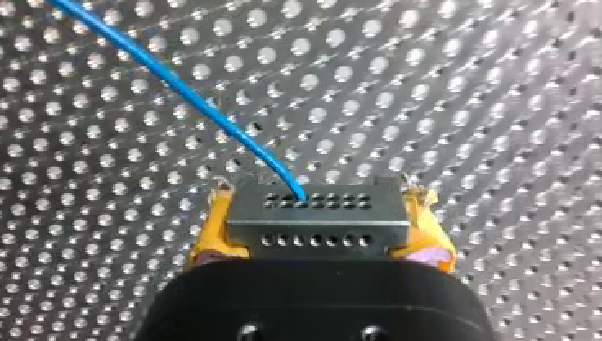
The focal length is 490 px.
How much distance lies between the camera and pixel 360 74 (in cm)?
27.7

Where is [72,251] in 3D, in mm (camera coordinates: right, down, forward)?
(-158, 56, 347)

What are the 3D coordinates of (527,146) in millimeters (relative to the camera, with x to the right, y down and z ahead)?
(129, -14, 278)

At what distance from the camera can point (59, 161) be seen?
321mm

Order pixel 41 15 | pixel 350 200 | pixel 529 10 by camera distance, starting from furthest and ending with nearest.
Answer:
1. pixel 41 15
2. pixel 529 10
3. pixel 350 200

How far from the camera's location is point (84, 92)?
304 mm

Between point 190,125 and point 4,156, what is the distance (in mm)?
127

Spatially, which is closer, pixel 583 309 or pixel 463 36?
pixel 463 36

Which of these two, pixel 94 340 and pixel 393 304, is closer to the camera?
pixel 393 304

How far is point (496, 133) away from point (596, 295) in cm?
13.3

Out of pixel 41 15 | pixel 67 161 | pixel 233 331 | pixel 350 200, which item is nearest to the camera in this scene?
pixel 233 331

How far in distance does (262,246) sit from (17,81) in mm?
258

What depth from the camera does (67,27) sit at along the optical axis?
0.291 meters

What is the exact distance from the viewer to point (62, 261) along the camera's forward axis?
35.2cm

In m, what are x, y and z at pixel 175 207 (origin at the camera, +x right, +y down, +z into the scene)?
(-0.082, 0.024, 0.327)

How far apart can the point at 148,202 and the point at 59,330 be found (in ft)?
0.446

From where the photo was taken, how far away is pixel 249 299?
80 mm

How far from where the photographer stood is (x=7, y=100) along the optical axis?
0.310m

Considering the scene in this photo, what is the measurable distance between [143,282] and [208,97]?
0.149 meters

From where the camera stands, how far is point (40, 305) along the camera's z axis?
36.9cm

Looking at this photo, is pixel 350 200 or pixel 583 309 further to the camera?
pixel 583 309

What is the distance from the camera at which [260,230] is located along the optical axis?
11.3 centimetres

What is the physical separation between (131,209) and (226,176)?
2.81 inches
